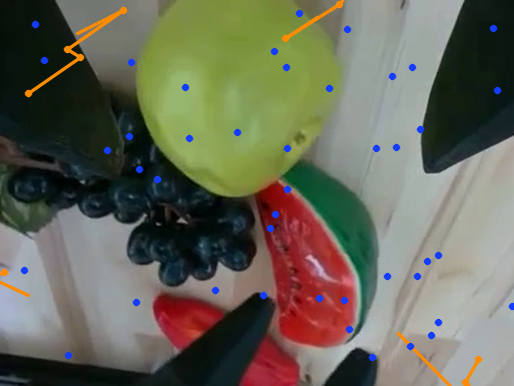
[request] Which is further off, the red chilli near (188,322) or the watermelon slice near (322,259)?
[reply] red chilli
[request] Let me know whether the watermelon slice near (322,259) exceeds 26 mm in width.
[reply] yes
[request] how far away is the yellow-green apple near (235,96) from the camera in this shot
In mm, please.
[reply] 131
